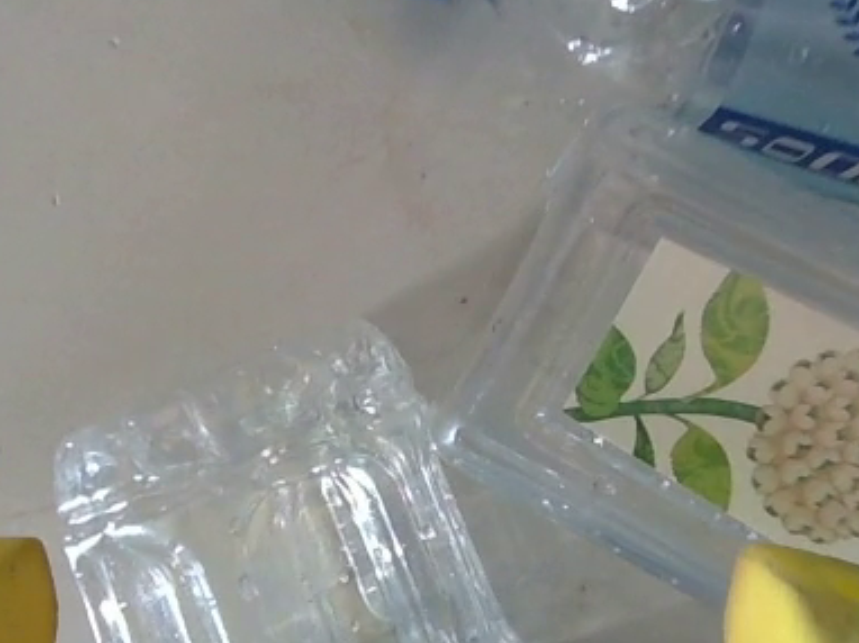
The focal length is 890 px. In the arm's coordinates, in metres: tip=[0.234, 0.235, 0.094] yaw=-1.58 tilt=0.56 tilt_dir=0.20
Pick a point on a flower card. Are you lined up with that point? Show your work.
Flower card: at (810, 405)
Where the gripper would land: (442, 472)
Gap right in the image: about 0.049 m
Gap up in the image: about 0.018 m
Image right, in the arm's axes = (cos(yaw), sin(yaw)) = (cos(-1.58), sin(-1.58)) = (-0.009, -1.000)
Image up, in the arm's axes = (-sin(yaw), cos(yaw)) = (1.000, -0.009)
Move = gap right * image right + gap up * image up = 0.049 * (-0.009, -1.000) + 0.018 * (1.000, -0.009) = (0.018, -0.049) m
Goal = tip + move = (0.234, 0.235) + (0.018, -0.049) = (0.252, 0.186) m
Distance to move = sqrt(0.018^2 + (-0.049)^2) = 0.052 m
Lined up (within 0.02 m)? 0.052 >= 0.02, so no
